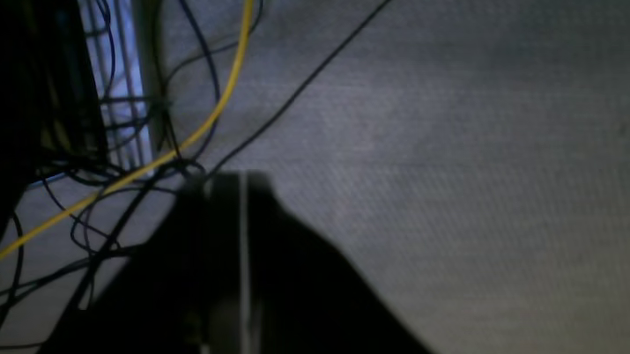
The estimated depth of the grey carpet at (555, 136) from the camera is 54.2 centimetres.
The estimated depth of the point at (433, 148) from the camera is 53.4 centimetres.
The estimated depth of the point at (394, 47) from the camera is 47.0 centimetres.
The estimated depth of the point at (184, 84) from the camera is 47.5 centimetres.
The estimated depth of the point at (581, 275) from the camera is 66.5 centimetres.
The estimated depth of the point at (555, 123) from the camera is 53.4 centimetres.
